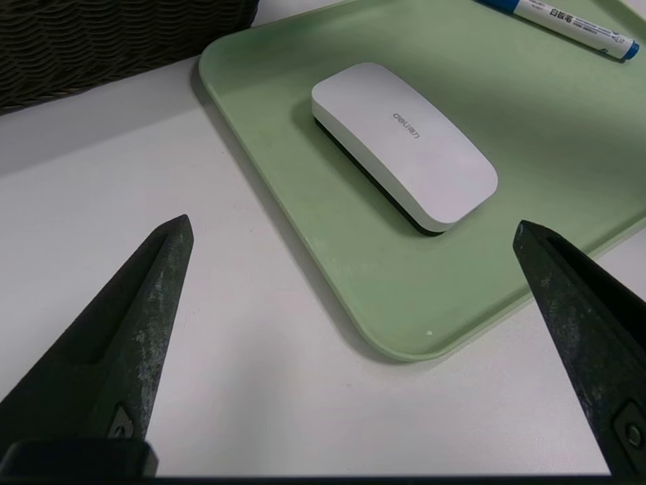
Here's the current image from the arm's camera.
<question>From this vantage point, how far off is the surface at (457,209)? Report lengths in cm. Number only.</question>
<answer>25.3</answer>
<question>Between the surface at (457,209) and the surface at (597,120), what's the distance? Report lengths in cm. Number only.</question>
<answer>17.5</answer>
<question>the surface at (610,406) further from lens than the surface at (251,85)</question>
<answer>no</answer>
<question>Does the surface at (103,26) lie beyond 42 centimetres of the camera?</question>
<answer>no</answer>
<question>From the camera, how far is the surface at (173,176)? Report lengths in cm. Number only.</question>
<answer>27.5</answer>
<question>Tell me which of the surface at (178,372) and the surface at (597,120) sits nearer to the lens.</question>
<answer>surface at (178,372)</answer>
